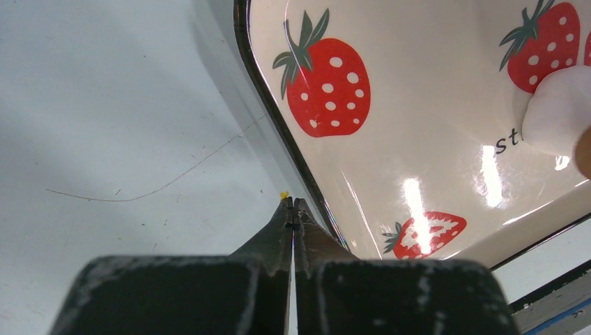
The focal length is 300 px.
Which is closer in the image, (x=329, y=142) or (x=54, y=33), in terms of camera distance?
(x=54, y=33)

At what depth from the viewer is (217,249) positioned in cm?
18.1

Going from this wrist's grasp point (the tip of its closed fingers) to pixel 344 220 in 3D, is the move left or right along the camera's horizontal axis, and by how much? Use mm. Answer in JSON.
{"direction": "right", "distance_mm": 32}

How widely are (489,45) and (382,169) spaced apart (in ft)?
0.278

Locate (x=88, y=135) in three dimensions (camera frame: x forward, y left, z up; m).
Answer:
(0.134, 0.094, 0.015)

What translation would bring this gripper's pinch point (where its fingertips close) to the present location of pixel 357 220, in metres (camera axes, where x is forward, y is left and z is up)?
(0.044, -0.040, -0.015)

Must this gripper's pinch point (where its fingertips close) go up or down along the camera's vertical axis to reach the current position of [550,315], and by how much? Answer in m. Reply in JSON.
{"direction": "down", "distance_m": 0.149}

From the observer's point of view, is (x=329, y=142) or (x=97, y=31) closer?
(x=97, y=31)

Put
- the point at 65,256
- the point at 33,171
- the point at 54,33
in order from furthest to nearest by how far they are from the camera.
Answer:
1. the point at 65,256
2. the point at 33,171
3. the point at 54,33

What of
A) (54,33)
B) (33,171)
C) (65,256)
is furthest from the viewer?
(65,256)

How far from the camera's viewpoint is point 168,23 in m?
0.122

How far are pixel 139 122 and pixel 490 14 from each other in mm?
177

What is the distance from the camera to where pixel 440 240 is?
220 mm

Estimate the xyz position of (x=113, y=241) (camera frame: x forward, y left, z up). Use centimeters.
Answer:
(16.1, 10.0, -4.0)

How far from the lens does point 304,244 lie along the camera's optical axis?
8.8 cm

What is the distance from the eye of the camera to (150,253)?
171 mm

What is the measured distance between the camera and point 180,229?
168 millimetres

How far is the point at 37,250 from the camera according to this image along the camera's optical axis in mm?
153

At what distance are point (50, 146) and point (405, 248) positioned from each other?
21.7cm

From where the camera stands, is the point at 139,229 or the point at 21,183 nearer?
the point at 21,183

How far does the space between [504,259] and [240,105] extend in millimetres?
242

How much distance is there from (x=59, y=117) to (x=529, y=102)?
24.5 centimetres

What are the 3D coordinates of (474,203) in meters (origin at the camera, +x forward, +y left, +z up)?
(0.208, -0.124, -0.025)

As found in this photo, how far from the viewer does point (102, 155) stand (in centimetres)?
13.9

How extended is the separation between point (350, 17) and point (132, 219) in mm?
148

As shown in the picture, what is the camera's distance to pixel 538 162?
20.0 cm

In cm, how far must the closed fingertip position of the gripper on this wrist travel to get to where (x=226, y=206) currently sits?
4.3
